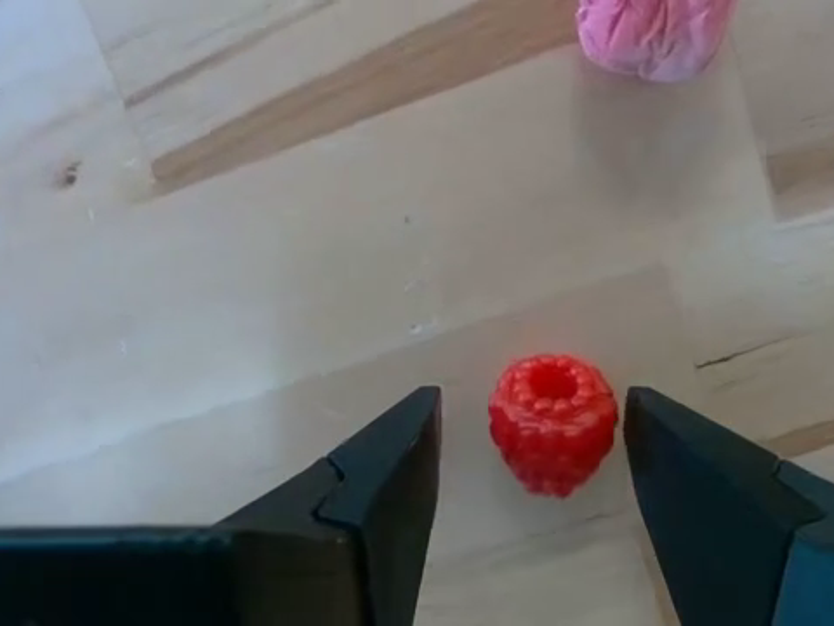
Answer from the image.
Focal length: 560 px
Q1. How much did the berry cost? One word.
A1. Unknown

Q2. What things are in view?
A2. A red raspberry, part of a pink crinkled object, and dark gripper jaws are in view over a light wooden surface.

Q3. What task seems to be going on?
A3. The gripper seems to be about to grasp a red raspberry.

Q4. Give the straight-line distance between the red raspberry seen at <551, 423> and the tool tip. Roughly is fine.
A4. 10 mm

